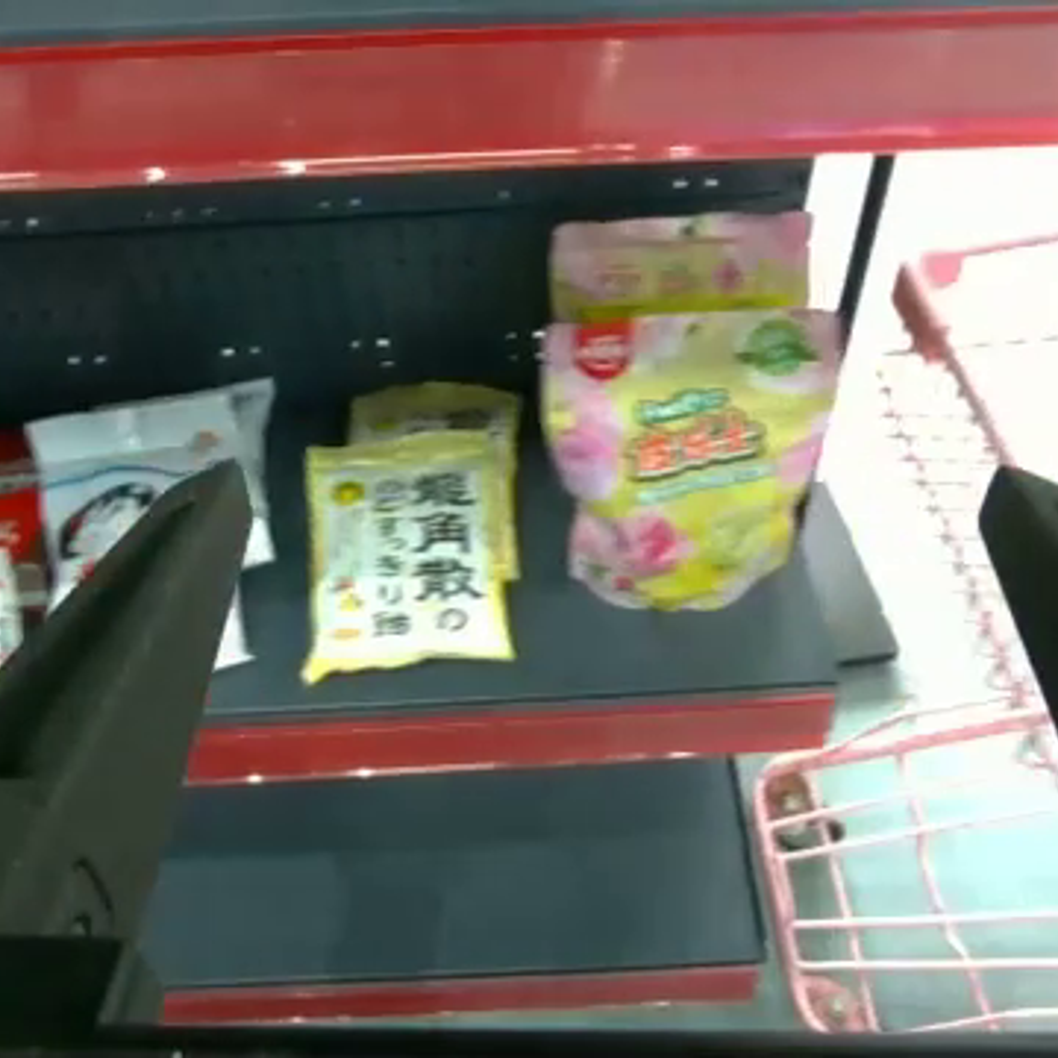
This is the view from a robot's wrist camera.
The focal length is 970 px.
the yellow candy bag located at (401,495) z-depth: 685 mm.
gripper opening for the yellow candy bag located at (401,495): 119 mm.
